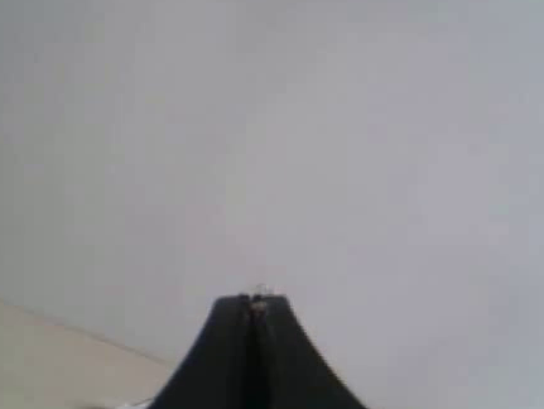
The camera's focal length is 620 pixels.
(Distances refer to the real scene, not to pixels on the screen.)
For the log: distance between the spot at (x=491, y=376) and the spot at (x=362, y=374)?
0.152 metres

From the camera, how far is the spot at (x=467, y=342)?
0.744 metres

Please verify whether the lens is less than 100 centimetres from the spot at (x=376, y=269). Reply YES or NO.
YES

